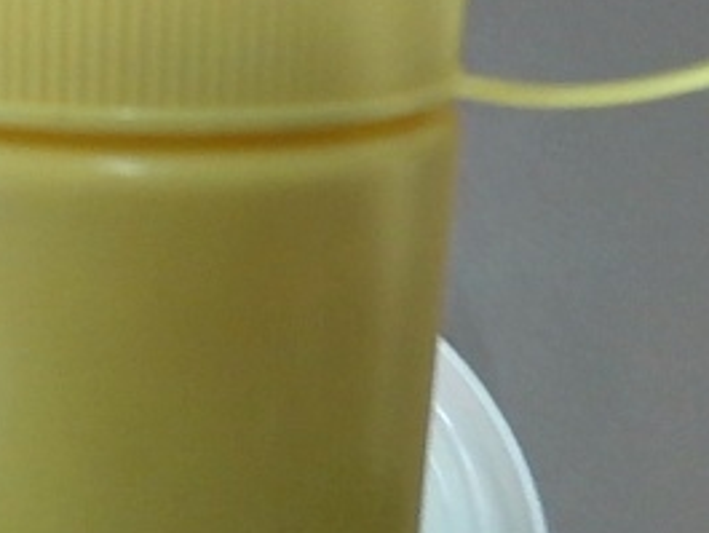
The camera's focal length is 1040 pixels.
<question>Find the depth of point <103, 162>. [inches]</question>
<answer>2.5</answer>
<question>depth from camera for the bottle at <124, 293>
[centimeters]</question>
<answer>6.7</answer>
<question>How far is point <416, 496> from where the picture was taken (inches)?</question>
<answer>4.0</answer>
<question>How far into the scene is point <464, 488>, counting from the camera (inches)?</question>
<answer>11.7</answer>
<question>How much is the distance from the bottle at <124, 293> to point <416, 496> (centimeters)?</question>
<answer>4.5</answer>
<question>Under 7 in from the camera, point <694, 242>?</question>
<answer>Nope</answer>
